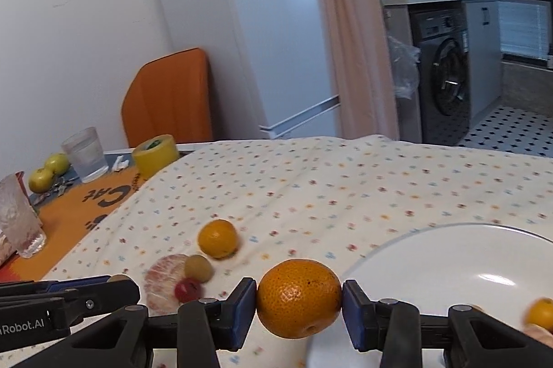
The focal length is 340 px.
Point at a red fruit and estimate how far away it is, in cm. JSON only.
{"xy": [189, 289], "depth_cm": 27.3}
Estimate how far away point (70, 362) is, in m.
0.053
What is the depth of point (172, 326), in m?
0.087
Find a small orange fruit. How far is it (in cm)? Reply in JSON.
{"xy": [217, 238], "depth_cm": 31.3}
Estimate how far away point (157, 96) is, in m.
1.140
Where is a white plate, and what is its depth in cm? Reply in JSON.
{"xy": [494, 268], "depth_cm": 21.8}
